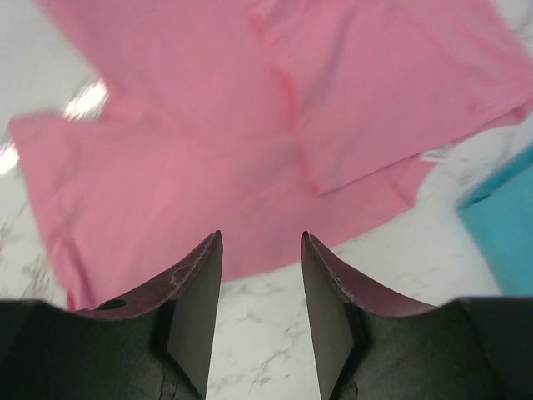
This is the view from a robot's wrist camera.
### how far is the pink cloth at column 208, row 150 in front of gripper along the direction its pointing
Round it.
14 centimetres

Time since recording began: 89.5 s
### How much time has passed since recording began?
89.5 s

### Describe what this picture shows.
A gripper with two dark fingers is above a white marbled surface with a rumpled pink cloth on it and a blue item at the right edge.

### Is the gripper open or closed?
The gripper is open.

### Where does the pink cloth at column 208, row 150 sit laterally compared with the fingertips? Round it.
left by 5 centimetres

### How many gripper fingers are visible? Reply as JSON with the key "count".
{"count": 2}

